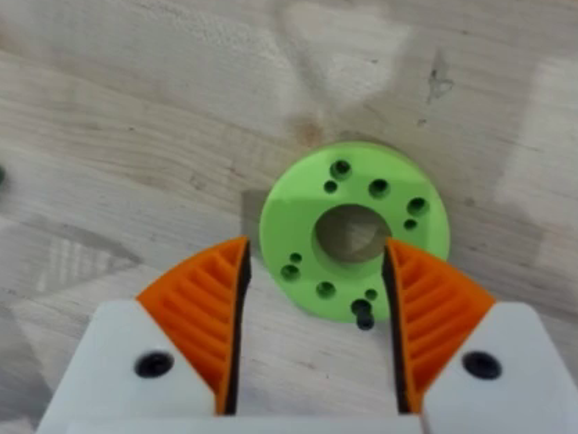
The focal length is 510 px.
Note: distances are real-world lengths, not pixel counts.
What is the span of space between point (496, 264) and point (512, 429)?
16.2cm

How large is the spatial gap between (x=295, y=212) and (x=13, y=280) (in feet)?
0.61

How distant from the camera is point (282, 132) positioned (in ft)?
0.80

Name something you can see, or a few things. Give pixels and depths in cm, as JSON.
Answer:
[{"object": "green holed disc", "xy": [355, 228], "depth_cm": 25.1}, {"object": "small black screw", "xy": [365, 312], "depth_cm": 24.5}]

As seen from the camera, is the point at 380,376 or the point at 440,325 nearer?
the point at 440,325

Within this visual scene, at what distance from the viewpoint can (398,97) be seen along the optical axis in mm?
230

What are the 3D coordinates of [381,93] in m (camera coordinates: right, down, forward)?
(0.042, -0.056, 0.231)

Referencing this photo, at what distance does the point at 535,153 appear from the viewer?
0.23 meters

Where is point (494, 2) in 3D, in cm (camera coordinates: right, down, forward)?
(8.6, -9.0, 21.0)

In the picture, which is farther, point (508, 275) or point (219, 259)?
point (508, 275)

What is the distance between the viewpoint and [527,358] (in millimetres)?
113

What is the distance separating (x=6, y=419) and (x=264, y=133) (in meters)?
0.27

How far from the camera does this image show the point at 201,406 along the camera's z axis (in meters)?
0.10

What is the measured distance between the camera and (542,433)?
9.6 centimetres

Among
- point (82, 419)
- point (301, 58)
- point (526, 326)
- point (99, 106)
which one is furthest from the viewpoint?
point (99, 106)

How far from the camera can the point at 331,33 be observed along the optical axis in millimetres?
226

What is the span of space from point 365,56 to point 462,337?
0.474 ft

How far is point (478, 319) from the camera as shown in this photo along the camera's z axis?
0.424 feet
